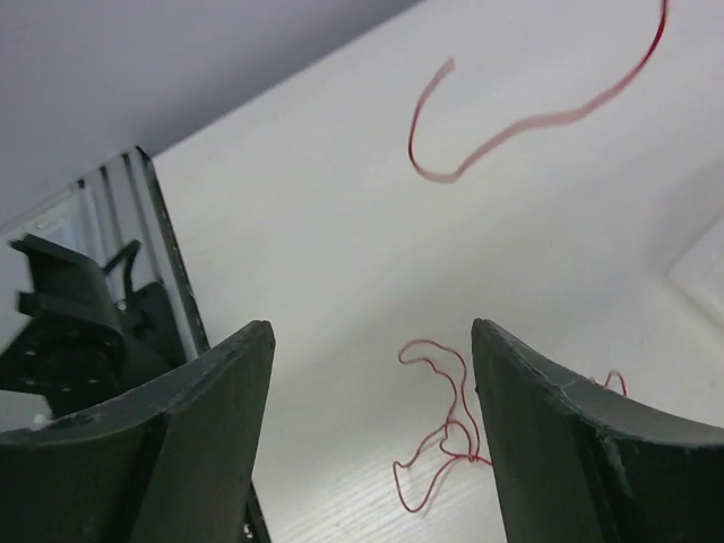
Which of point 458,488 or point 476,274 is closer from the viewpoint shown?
point 458,488

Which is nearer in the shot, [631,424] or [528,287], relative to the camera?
[631,424]

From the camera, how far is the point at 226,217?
47.3cm

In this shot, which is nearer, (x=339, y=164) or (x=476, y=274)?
(x=476, y=274)

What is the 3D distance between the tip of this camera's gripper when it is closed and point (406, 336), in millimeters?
209

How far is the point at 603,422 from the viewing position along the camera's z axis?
2.81 inches

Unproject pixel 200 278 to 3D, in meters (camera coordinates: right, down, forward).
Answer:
(-0.145, 0.007, 0.443)

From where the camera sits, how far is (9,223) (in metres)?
0.574

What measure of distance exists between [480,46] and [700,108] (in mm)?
209

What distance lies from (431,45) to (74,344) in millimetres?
431

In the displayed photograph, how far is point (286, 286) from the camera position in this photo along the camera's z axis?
1.345 feet

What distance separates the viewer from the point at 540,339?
32.3cm

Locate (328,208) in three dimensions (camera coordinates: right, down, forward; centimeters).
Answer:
(-3.0, -5.6, 43.9)

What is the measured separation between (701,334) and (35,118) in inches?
24.52

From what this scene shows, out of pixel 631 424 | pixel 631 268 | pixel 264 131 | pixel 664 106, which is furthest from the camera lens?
pixel 264 131

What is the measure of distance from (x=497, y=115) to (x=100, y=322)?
0.354m

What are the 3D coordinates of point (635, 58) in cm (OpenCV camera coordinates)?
(24.0, -18.7, 42.1)

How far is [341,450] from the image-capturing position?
0.327 m

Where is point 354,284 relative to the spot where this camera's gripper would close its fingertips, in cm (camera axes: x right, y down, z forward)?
(-0.8, -0.7, 24.1)

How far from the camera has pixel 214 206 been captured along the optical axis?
485 millimetres

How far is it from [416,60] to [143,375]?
393 millimetres

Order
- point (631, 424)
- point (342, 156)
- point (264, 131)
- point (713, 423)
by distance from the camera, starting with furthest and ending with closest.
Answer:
1. point (264, 131)
2. point (342, 156)
3. point (713, 423)
4. point (631, 424)

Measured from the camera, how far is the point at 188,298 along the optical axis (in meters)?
0.439

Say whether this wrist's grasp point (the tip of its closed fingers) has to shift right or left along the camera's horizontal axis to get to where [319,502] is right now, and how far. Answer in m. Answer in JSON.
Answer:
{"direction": "left", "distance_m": 0.029}

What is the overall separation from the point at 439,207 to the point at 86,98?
1.297ft

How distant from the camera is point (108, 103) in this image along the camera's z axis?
1.750 feet

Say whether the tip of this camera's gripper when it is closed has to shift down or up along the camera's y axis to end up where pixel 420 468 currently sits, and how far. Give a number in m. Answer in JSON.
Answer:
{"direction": "down", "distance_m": 0.107}
